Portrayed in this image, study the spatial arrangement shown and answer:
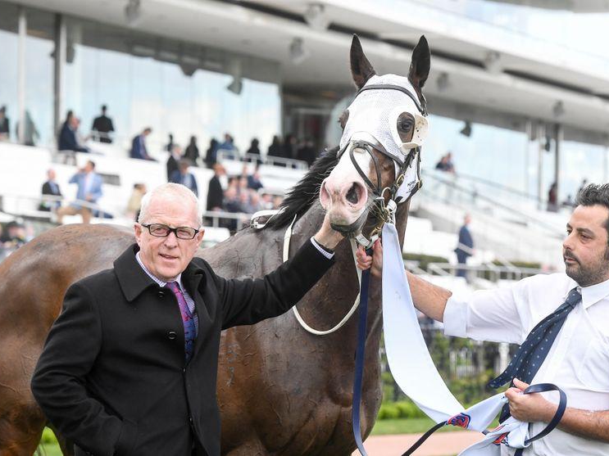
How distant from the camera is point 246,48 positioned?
25.5 m

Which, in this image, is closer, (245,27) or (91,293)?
(91,293)

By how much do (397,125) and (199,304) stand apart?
121 cm

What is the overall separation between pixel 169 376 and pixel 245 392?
39.8 inches

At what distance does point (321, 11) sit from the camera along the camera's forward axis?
23.0 m

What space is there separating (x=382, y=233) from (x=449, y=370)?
9.92 metres

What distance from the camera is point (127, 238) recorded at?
15.4 ft

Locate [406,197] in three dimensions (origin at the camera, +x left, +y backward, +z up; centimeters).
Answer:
(-41, -369, 12)

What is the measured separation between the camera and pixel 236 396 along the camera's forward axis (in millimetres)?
3615

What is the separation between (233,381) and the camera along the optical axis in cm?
364

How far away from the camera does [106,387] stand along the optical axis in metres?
2.59

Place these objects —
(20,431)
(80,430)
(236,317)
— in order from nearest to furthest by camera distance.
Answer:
(80,430) < (236,317) < (20,431)

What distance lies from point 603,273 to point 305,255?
40.0 inches

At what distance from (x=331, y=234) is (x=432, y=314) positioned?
27.9 inches

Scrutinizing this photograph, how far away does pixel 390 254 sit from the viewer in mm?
3494

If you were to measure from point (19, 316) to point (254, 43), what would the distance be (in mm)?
20823

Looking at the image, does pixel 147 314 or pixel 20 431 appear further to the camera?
pixel 20 431

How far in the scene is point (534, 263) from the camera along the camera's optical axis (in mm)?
22239

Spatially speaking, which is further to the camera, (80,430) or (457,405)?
(457,405)

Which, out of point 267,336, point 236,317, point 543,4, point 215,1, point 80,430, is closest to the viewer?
point 80,430

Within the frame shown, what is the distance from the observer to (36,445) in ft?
15.4

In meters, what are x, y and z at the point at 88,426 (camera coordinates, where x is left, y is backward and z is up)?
(0.58, -2.45, -0.53)

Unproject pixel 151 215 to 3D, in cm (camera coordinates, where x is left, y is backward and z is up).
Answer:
(44, -262, 4)
